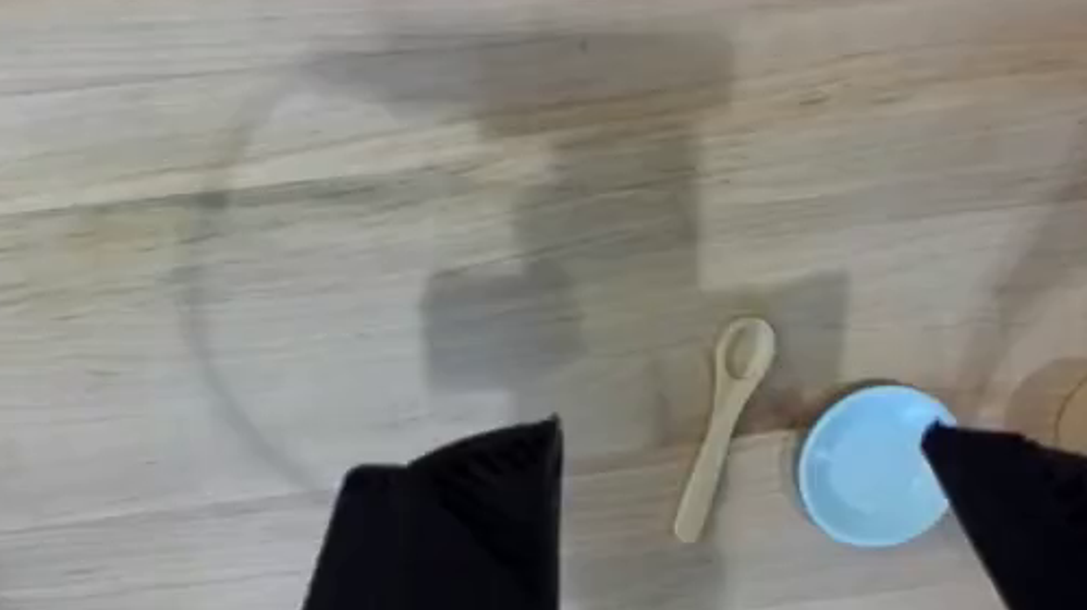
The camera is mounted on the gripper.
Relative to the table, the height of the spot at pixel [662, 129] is 0 mm.
